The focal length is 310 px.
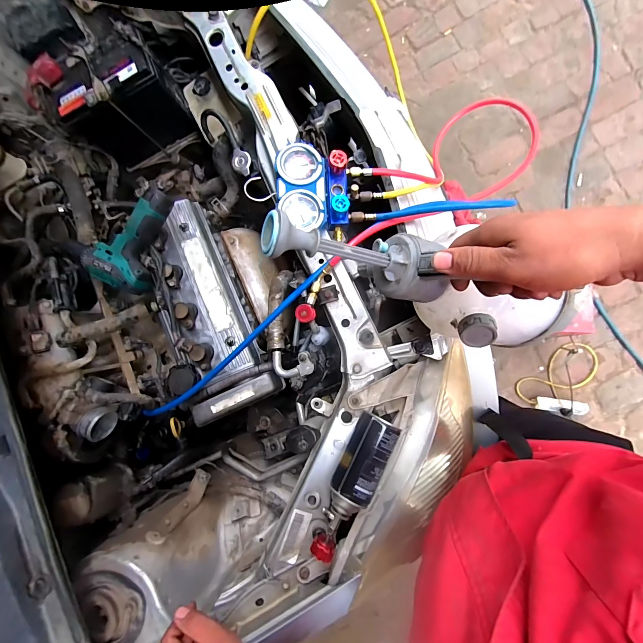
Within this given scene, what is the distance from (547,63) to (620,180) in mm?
610

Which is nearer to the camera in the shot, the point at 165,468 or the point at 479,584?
the point at 479,584

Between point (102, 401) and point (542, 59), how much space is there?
6.752 feet

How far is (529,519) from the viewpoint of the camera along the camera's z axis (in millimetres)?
298

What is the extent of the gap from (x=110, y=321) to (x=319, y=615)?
1.943 ft

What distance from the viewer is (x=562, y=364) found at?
1.270 m

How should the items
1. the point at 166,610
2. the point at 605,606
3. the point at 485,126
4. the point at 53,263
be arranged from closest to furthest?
the point at 605,606, the point at 166,610, the point at 53,263, the point at 485,126

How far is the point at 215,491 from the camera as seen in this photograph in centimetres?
64.4

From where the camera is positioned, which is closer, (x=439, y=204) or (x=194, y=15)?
(x=439, y=204)

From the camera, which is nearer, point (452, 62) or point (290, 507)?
point (290, 507)

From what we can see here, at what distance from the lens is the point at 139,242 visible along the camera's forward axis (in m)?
0.583

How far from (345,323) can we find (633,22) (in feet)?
6.394

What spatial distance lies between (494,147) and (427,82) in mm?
458

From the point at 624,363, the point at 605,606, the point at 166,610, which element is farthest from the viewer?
the point at 624,363

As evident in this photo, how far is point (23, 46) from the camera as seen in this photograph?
667 millimetres

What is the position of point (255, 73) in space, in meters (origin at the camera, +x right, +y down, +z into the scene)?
(-0.127, -0.476, 0.603)

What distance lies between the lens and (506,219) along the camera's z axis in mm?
254

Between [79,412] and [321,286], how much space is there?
0.483 m

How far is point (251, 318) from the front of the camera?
0.732 meters

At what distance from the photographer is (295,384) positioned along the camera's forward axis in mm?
644

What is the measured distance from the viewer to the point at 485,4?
141.9 cm

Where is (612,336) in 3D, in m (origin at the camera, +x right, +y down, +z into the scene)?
(1.177, 0.060, 1.266)

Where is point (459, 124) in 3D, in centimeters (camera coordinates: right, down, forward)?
(61.8, -88.5, 140.8)
